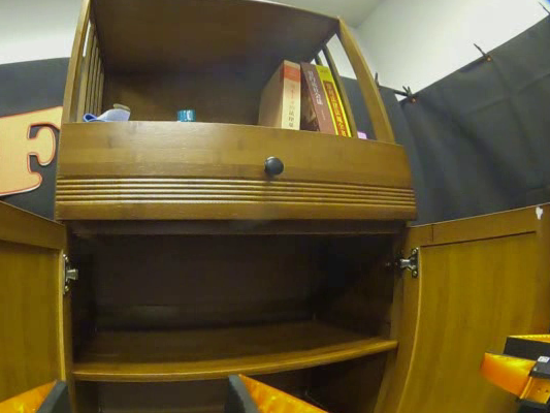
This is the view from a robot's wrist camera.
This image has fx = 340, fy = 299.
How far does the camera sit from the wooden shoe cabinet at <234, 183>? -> 43 cm.
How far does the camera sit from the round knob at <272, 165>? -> 44 cm.
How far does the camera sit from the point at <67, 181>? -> 35 cm.
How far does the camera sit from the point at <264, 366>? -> 42 cm.
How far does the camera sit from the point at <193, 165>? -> 42 cm.
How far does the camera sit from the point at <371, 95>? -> 66 cm.
